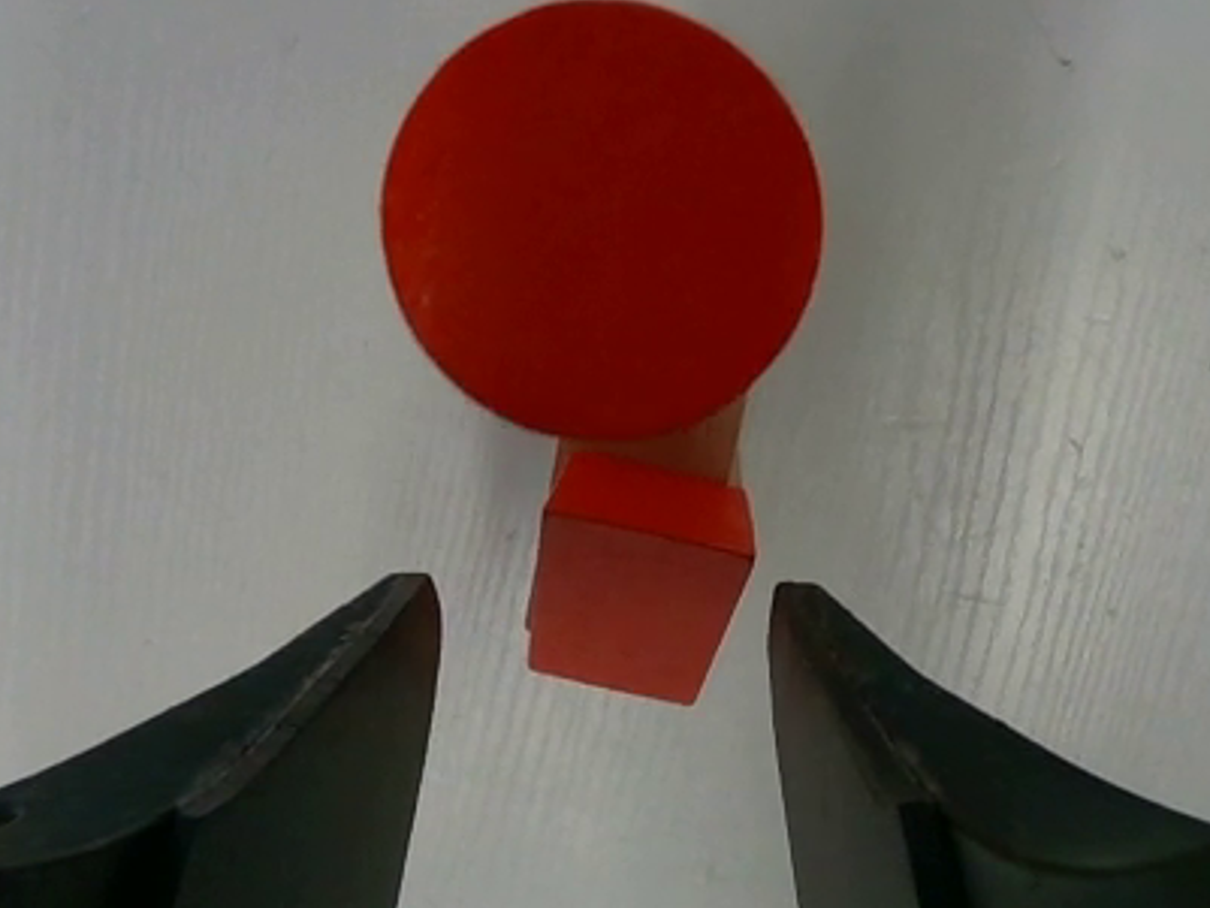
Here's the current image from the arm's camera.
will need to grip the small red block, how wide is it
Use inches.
1.0
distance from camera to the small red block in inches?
5.5
